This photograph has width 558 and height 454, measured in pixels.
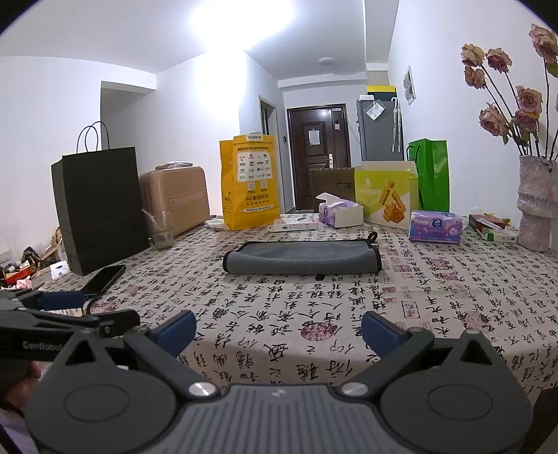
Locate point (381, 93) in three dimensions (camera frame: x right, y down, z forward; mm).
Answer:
(1350, -2111, 2788)

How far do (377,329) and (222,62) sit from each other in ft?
12.20

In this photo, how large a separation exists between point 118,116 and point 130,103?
14.06 inches

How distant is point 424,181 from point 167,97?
373.0cm

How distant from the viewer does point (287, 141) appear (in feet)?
16.00

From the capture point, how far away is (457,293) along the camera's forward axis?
12.95 inches

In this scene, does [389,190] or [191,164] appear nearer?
[389,190]

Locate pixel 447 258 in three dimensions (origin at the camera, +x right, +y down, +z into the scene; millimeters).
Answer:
(349, 14, 458)

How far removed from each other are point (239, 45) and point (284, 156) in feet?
7.74

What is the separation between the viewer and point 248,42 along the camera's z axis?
2638 millimetres

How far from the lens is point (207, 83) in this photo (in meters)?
2.83

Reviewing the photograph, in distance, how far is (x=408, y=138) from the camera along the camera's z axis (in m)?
2.51

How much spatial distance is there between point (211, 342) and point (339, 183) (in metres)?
1.35

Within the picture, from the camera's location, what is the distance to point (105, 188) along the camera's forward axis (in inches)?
22.92

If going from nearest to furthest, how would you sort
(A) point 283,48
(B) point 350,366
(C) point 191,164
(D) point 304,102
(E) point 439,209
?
1. (B) point 350,366
2. (E) point 439,209
3. (C) point 191,164
4. (A) point 283,48
5. (D) point 304,102

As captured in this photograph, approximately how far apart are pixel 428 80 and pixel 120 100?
4.40 meters

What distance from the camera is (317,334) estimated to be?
29.5 centimetres

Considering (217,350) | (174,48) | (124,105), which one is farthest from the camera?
(124,105)

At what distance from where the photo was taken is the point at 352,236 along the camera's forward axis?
2.206ft

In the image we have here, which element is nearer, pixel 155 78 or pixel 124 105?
pixel 155 78

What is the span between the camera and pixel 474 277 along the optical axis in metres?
0.36

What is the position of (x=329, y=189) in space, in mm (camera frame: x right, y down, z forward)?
(295, -371, 1494)

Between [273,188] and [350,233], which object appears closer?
[350,233]
